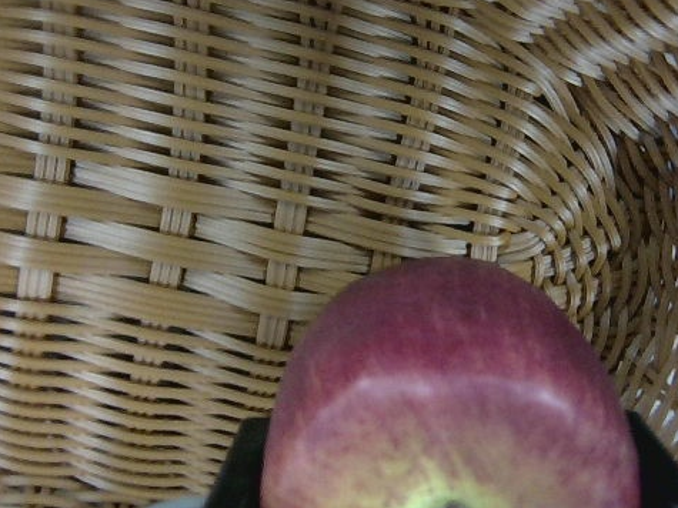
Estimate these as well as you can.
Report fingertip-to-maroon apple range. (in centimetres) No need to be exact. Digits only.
5
